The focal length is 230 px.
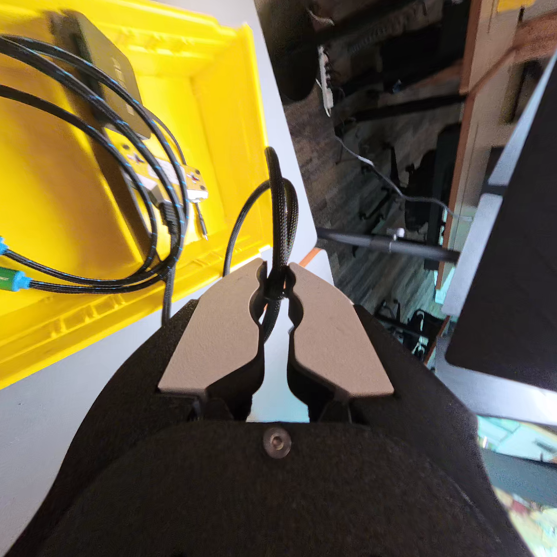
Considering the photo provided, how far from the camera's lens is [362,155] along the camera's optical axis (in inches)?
72.89

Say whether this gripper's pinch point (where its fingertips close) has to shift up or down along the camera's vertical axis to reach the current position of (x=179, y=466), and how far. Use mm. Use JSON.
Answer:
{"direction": "down", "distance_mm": 45}

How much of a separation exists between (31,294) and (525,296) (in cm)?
38.5

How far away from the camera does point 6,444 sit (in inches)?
9.69

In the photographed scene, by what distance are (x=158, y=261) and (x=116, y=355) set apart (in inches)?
6.56

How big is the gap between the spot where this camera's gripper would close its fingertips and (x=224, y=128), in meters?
0.223

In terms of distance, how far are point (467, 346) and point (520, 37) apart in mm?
2403

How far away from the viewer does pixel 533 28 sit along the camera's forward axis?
54.31 inches

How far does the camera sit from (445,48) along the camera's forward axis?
38.27 inches

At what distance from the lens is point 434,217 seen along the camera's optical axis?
4.731 ft

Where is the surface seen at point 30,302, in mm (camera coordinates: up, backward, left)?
(-24, -227, 241)

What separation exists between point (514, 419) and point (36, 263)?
1.228ft

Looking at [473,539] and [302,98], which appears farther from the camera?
[302,98]

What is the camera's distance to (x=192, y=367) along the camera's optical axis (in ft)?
0.225

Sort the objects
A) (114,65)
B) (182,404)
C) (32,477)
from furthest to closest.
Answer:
(32,477), (114,65), (182,404)

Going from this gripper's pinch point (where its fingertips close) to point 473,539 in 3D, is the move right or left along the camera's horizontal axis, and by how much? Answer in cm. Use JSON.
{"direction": "right", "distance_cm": 3.3}

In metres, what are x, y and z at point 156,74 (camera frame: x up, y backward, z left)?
(0.216, -0.248, 0.130)

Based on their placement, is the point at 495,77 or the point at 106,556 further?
the point at 495,77

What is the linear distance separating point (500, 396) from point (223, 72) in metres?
0.356

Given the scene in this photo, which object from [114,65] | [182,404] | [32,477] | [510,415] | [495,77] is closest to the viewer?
[182,404]

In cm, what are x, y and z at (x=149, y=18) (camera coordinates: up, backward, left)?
(18.5, -16.6, 9.1)

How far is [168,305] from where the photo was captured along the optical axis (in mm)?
221

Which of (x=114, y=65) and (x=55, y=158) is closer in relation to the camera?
(x=114, y=65)

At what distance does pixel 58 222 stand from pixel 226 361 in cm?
26.5

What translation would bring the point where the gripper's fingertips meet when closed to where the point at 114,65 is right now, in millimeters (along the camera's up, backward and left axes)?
(147, -26, 119)

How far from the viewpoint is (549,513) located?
3974 millimetres

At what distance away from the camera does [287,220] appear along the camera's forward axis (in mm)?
126
